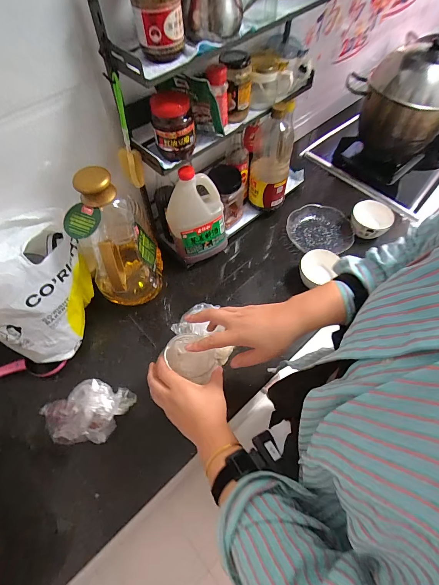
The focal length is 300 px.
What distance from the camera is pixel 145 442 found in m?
0.654

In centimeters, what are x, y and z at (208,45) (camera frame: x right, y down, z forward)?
(-1.8, -41.4, 50.8)

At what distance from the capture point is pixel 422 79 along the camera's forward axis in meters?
0.794

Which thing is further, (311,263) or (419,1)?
(419,1)

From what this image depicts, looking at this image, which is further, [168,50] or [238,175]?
[238,175]

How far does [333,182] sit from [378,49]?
56.9 centimetres

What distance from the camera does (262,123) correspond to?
0.761 m

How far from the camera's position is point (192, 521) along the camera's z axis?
1.149 meters

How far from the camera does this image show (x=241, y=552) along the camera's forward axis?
1.053 ft

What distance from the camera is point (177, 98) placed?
1.885 feet

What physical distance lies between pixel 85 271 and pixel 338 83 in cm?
110.1

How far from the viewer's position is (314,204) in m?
0.942

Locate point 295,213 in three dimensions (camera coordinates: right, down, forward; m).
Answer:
(0.231, -0.239, 0.921)

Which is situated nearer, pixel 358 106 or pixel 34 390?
pixel 34 390

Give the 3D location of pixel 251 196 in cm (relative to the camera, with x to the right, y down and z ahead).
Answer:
(9.8, -29.0, 91.6)

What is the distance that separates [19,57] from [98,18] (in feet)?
0.547

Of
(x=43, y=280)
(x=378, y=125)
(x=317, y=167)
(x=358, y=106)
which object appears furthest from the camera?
(x=358, y=106)

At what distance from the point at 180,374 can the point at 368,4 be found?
122.8 cm

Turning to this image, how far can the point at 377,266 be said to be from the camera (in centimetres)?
44.7

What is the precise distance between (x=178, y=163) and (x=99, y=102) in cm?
17.9

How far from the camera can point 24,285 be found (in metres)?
0.570

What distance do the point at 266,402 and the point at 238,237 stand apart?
2.676 feet

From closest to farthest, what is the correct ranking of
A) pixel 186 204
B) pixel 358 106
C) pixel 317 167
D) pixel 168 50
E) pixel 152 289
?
pixel 168 50 < pixel 186 204 < pixel 152 289 < pixel 317 167 < pixel 358 106
